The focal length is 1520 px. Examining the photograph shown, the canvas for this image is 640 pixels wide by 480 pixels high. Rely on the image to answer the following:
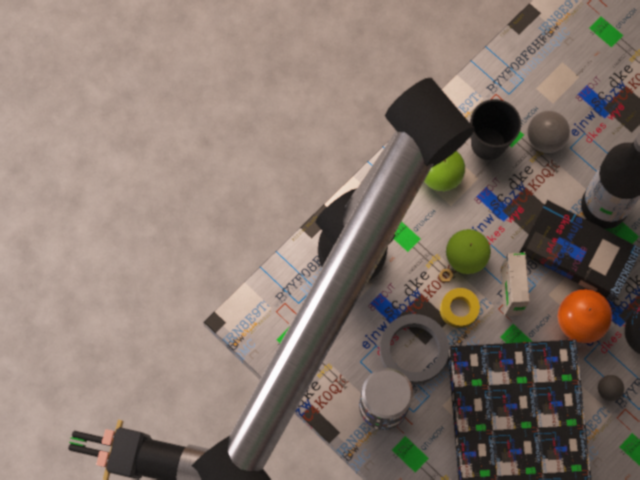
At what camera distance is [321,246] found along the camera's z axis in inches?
92.06

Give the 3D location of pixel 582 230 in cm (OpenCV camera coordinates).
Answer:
(40.5, -1.5, 234.9)

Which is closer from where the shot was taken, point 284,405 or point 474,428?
point 284,405

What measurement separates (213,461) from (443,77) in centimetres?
153.0

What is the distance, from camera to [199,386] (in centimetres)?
317.9

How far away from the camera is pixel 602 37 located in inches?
97.82

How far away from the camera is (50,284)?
323.6 centimetres

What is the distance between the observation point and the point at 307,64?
11.124 feet

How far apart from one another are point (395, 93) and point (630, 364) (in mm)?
1205

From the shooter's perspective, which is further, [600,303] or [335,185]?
[335,185]

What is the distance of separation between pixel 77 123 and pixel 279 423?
4.754 feet

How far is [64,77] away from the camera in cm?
337.1

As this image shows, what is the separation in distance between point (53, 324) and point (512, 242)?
3.968ft

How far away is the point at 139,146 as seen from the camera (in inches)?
131.04

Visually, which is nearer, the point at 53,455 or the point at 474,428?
the point at 474,428

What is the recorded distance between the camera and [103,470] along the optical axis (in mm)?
3126

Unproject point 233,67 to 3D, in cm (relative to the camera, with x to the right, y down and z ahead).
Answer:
(-19.2, -38.3, 338.5)
